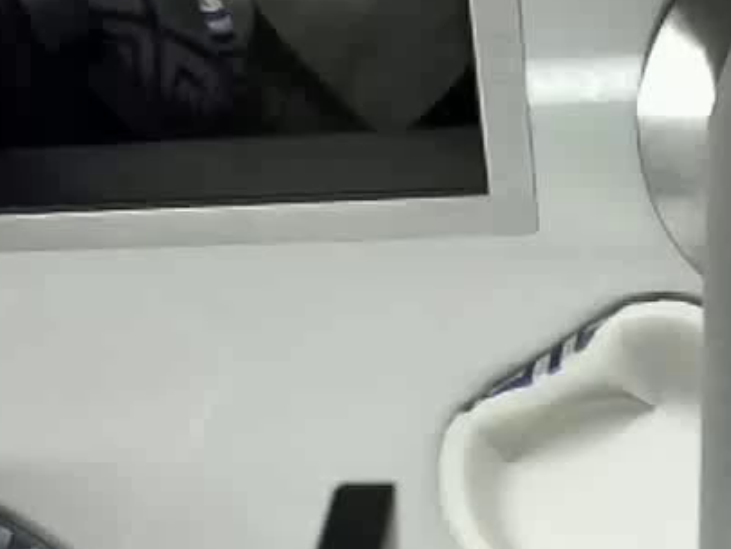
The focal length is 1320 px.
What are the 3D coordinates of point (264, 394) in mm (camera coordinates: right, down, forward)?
(-42, 51, 565)

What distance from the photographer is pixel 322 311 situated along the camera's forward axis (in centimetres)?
54.1

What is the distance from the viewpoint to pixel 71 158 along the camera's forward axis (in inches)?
23.46

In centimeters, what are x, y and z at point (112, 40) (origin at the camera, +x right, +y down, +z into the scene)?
(-13.1, -12.2, 72.9)

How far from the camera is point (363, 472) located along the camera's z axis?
0.571m

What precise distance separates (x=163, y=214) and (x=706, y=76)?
0.219m

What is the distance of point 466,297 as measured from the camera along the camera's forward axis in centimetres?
52.4

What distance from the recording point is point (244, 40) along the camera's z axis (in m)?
0.679

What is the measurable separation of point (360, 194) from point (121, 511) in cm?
19.7

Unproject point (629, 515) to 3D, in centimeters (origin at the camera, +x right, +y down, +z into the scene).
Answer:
(10.4, 9.5, 51.0)

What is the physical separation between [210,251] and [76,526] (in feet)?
0.535

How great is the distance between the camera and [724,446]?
0.233 m

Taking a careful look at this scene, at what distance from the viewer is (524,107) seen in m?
0.485

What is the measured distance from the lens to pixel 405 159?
0.535 meters

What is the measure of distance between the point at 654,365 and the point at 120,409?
0.234 metres

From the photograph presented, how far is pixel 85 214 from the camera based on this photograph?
0.547 m

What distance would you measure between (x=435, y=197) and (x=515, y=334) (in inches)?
2.54
